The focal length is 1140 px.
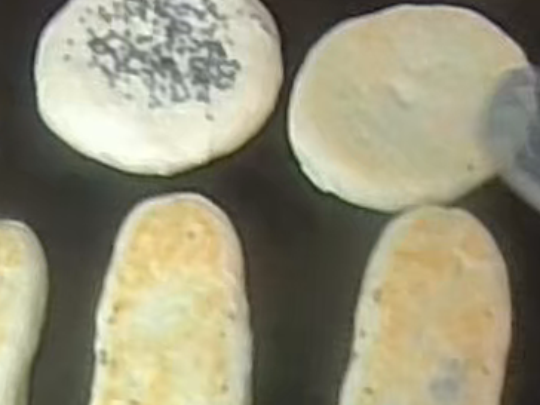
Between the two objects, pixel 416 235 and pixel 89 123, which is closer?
pixel 416 235

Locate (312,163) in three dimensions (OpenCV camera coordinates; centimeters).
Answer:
(2.0, -1.8, 53.9)

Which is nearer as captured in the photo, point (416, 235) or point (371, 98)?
point (416, 235)

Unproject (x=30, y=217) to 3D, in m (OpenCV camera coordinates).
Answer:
(-0.115, 0.007, 0.544)

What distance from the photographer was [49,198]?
545 millimetres

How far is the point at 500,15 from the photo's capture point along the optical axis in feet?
1.959

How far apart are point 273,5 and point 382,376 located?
234mm

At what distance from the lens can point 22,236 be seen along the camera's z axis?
51.3cm

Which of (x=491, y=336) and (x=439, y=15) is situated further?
(x=439, y=15)

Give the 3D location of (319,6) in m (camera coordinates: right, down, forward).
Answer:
(0.027, -0.106, 0.612)

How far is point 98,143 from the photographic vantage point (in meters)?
0.552

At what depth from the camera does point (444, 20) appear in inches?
22.65

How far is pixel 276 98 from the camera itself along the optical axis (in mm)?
568

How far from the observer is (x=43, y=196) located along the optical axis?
545mm

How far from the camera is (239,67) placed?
56.9 cm

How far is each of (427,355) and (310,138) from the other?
0.128m

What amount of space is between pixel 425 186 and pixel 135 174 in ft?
0.454

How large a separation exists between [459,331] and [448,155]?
0.096 metres

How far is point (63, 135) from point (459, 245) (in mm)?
199

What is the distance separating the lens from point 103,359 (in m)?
0.481

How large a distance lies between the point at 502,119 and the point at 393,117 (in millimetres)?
111
